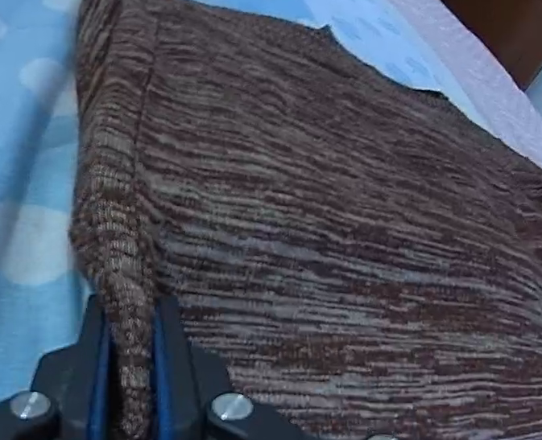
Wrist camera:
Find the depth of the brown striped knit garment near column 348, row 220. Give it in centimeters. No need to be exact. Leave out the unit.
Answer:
18
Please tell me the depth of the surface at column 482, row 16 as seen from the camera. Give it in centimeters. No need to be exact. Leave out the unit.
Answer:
238
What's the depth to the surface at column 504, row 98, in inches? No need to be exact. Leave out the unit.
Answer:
24
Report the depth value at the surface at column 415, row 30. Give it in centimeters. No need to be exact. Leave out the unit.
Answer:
57
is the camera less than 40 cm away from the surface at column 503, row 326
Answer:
Yes
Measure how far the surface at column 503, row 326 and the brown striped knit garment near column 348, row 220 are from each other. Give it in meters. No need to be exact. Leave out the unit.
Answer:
0.10
